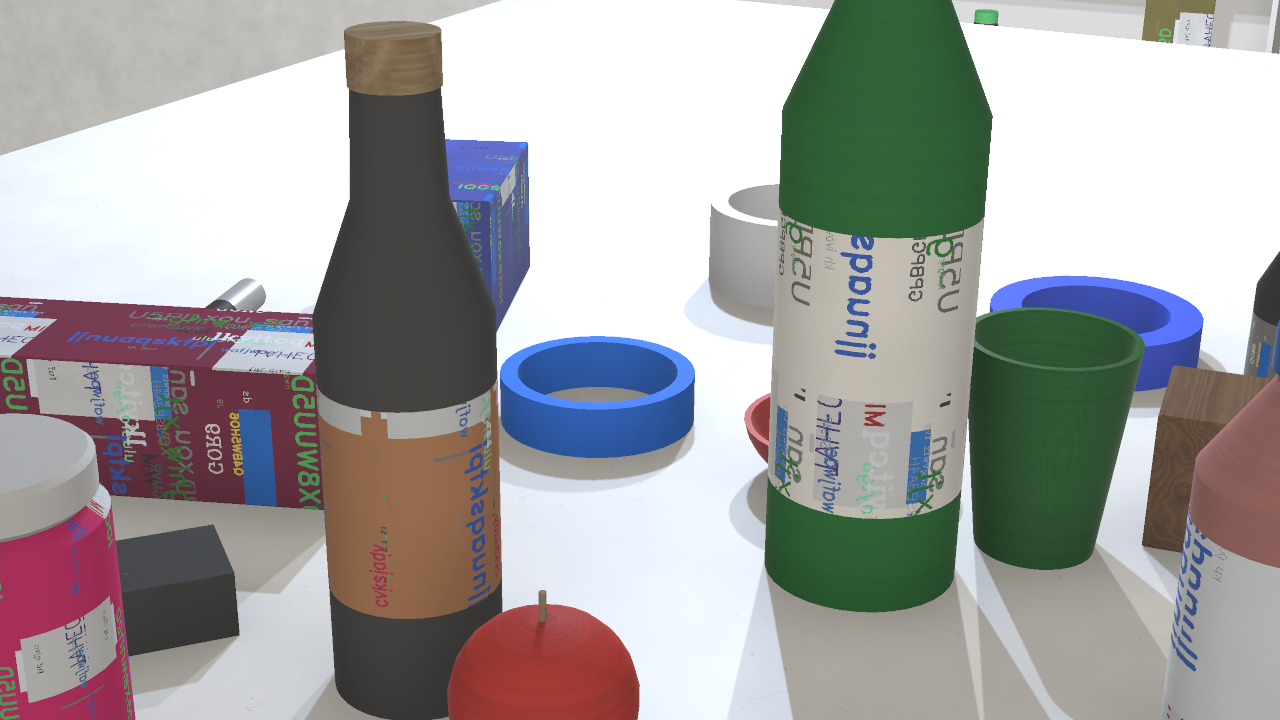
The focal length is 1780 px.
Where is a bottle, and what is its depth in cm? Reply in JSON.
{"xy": [405, 394], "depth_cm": 56.5}
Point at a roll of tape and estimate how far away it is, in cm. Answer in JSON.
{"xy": [597, 419], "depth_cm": 80.2}
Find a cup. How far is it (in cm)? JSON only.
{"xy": [1046, 430], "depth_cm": 68.5}
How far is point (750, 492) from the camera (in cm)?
77.8
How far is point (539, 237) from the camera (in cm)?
111.2
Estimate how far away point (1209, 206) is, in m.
1.19
